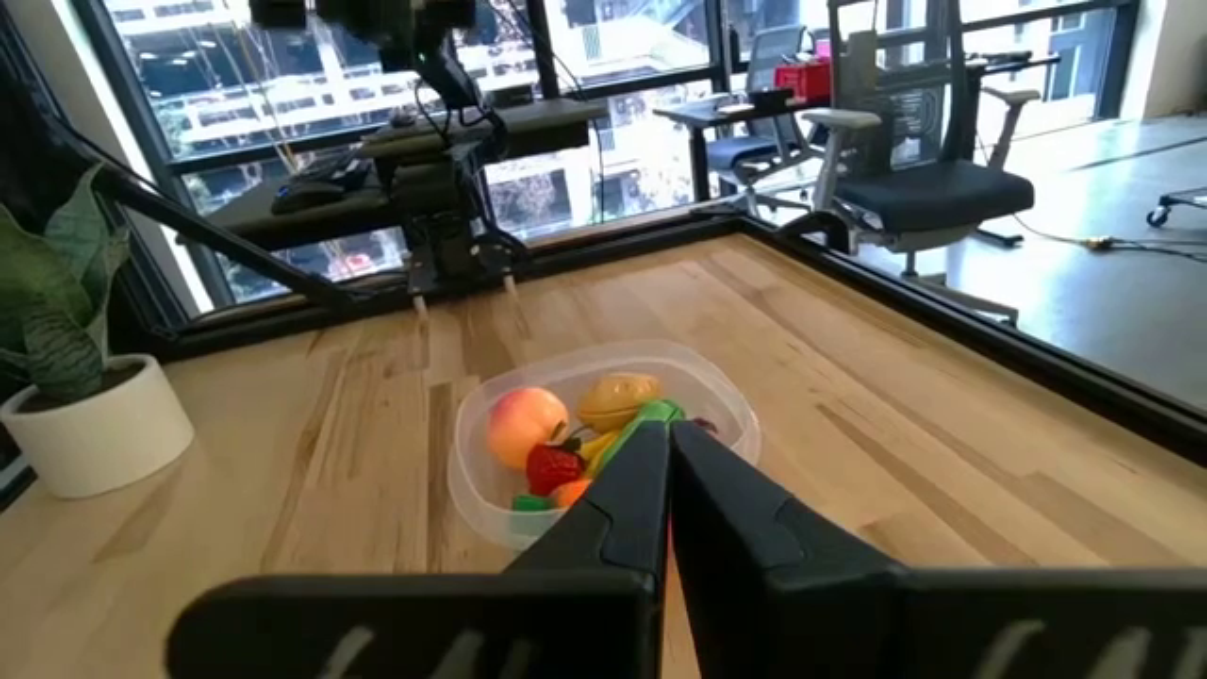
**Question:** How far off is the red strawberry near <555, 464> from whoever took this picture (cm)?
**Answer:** 35.7 cm.

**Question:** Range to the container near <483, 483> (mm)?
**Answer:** 372 mm.

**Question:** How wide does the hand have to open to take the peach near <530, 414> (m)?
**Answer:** 0.054 m.

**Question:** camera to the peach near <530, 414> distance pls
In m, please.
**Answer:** 0.386 m.

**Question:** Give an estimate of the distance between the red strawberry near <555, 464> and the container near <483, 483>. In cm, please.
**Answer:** 5.0 cm.

